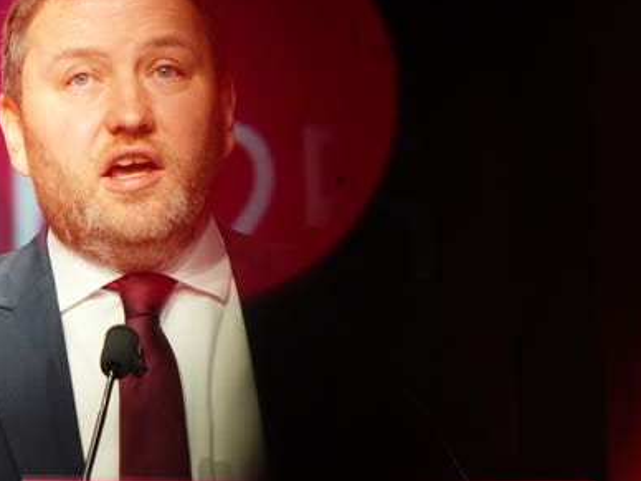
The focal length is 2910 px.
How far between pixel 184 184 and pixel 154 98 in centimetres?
22

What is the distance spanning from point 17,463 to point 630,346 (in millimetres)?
1575

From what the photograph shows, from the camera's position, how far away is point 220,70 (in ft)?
21.7

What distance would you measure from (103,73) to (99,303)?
51 cm

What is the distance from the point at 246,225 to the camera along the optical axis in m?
6.66

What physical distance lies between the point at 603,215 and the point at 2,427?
1.60 metres

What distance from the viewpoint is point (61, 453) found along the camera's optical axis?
626 centimetres

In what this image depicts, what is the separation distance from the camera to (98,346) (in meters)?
6.41

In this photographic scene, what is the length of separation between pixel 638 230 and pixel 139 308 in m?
1.28

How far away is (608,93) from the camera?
7.02 meters

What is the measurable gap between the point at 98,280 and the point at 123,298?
0.23 feet

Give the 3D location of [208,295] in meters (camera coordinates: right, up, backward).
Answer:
(-0.25, -0.12, -6.58)

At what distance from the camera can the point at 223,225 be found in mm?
6661

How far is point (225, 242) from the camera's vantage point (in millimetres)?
6657

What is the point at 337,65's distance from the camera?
22.4 ft

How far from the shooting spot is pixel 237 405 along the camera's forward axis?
6.48 meters

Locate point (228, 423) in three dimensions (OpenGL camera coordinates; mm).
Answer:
(-203, -406, -6450)

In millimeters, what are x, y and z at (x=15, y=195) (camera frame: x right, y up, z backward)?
(-683, 100, -6514)
